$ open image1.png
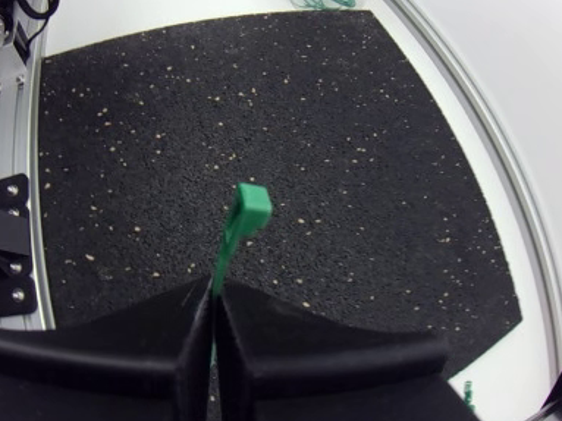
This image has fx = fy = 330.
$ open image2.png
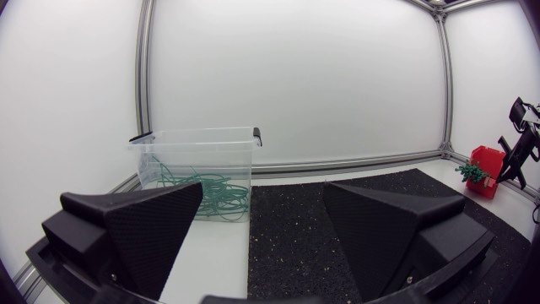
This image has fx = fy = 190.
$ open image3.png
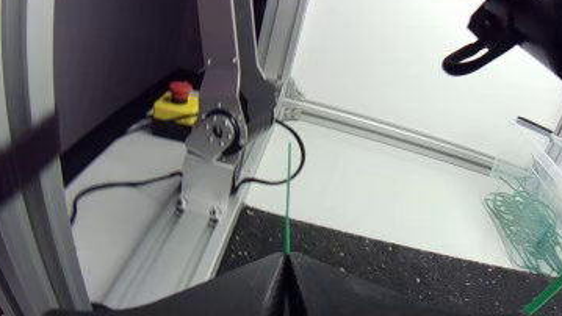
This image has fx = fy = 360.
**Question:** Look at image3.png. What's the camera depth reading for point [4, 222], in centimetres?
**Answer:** Close to 7.1 cm.

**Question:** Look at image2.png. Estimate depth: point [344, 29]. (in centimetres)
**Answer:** Around 56.4 cm.

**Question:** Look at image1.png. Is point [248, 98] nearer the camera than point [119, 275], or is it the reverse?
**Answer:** Looks like point [119, 275].

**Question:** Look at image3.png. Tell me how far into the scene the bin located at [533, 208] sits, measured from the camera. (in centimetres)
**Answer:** About 45.3 cm from the camera.

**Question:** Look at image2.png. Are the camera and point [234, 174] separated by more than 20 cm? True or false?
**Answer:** true

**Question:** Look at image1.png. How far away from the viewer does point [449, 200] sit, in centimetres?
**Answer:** Roughly 42.9 cm from the viewpoint.

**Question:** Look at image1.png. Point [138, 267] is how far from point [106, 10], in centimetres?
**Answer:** About 45.0 cm, straight-line.

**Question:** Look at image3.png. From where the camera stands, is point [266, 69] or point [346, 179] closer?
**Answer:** The closer one is point [346, 179].

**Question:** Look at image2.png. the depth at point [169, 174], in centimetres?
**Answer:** That's 33.8 cm.

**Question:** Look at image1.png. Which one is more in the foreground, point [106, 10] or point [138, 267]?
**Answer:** Point [138, 267] is nearer.

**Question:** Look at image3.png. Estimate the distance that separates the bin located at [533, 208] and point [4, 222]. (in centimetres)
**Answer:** Estimated: 60.6 cm.

